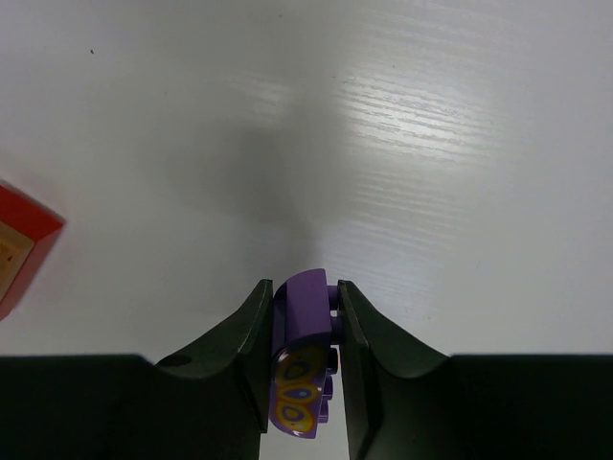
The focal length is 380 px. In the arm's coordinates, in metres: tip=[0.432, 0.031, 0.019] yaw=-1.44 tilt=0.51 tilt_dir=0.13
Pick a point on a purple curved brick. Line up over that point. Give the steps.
Purple curved brick: pixel (305, 331)
Going straight down, the gripper lands at: (306, 289)
Error right in the picture ≈ 0.000 m
Error up in the picture ≈ 0.002 m
Picture right, in the arm's axes = (cos(yaw), sin(yaw)) = (cos(-1.44), sin(-1.44)) = (0.130, -0.991)
Picture up, in the arm's axes = (-sin(yaw), cos(yaw)) = (0.991, 0.130)
Move = error right · picture right + error up · picture up = 0.000 · (0.130, -0.991) + 0.002 · (0.991, 0.130) = (0.002, 0.000) m
New position = tip + move = (0.432, 0.031) + (0.002, 0.000) = (0.434, 0.031) m
Length of the move = √(0.002² + 0.000²) = 0.002 m
Already lined up (within 0.02 m)? 0.002 < 0.02, so yes
